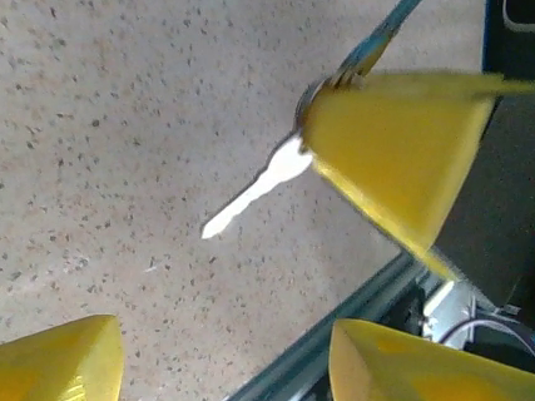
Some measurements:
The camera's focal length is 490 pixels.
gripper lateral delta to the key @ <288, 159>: 0.6 inches to the right.
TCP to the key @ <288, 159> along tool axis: 1.8 inches.
